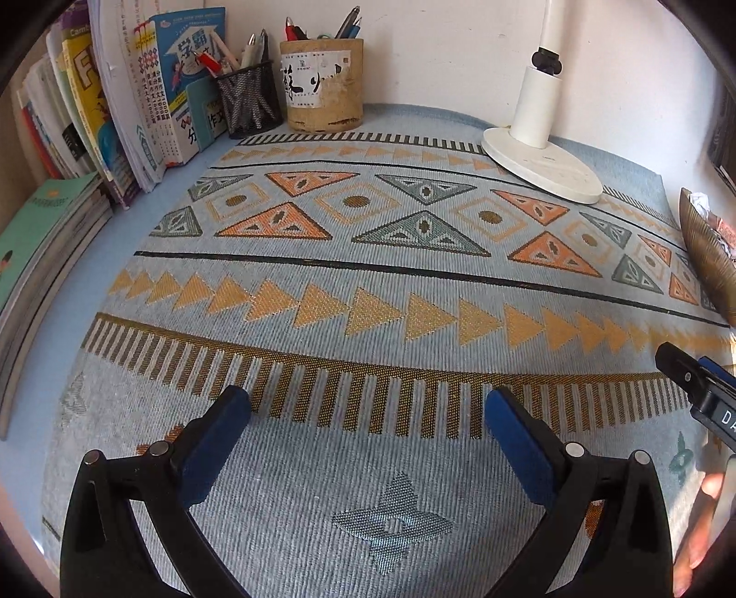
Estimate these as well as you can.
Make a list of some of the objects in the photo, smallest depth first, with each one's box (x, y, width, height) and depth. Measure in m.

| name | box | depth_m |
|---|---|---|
| brown pen holder | [280, 39, 83, 93] | 0.226 |
| white lamp | [482, 0, 121, 204] | 0.245 |
| black mesh pen holder | [215, 59, 68, 80] | 0.269 |

